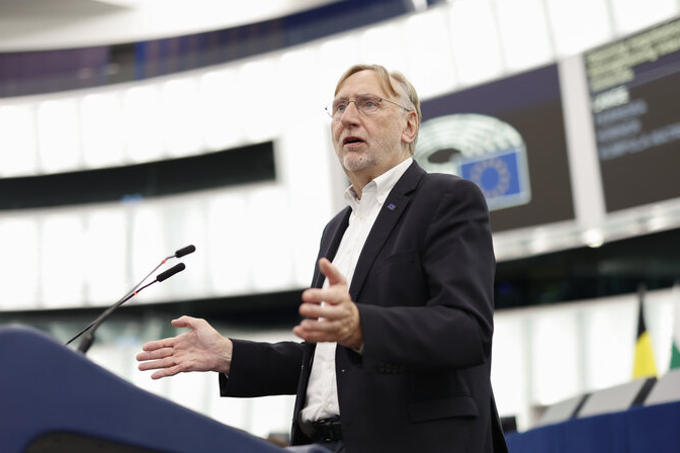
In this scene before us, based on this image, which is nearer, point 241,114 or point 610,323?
point 610,323

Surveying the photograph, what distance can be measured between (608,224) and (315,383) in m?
8.67

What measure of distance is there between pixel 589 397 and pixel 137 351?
424 inches

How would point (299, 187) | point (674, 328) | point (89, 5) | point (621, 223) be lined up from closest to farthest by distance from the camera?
point (674, 328) < point (621, 223) < point (299, 187) < point (89, 5)

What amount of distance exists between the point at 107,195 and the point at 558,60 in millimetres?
10066

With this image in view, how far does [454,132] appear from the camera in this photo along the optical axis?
11.4 meters

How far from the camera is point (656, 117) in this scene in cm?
899

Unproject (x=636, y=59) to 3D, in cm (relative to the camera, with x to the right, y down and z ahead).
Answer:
(361, -204, 951)

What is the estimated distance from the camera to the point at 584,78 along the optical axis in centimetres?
1021

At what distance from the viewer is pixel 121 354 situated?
14983mm

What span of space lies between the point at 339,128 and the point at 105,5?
56.1 feet

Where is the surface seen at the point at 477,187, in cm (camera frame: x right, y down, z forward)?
(31, -9, 177)

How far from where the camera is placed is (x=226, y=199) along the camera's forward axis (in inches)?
597

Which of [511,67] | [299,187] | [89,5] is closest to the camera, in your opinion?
[511,67]

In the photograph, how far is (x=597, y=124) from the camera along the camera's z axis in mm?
9845

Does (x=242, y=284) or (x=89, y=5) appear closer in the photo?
(x=242, y=284)

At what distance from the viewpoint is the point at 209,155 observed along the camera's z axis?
52.8 feet

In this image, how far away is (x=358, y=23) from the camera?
14.0 metres

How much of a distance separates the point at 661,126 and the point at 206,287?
29.2 ft

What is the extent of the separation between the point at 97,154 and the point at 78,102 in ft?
3.78

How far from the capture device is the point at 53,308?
15.6 m

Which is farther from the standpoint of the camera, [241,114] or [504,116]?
[241,114]

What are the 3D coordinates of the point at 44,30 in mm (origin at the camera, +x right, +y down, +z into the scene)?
(-6746, -4462, 18014)
